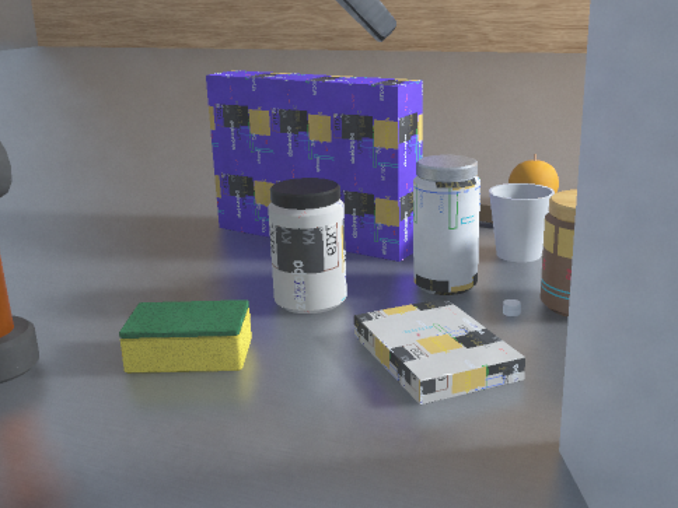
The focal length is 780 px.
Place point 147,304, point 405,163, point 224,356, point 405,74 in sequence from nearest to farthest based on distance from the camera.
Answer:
point 224,356
point 147,304
point 405,163
point 405,74

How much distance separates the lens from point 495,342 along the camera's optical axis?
25.86 inches

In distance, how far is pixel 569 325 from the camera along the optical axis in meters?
0.506

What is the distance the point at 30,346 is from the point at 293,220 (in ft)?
0.842

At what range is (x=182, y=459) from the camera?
551mm

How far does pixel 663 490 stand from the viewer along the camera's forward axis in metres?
0.372

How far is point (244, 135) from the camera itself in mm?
989

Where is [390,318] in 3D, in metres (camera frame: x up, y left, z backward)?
(-0.059, -0.047, -0.711)

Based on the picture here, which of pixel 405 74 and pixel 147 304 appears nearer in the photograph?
pixel 147 304

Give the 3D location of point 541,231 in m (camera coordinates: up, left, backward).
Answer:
(0.026, -0.232, -0.888)

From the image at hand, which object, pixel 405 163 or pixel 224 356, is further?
pixel 405 163

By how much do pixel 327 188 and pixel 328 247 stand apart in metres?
0.057

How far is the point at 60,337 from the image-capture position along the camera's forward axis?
75.0 cm

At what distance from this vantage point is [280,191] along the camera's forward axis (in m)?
0.754

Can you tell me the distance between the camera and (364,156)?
89.7 centimetres

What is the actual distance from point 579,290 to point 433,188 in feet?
1.013

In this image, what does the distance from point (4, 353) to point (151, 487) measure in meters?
0.219
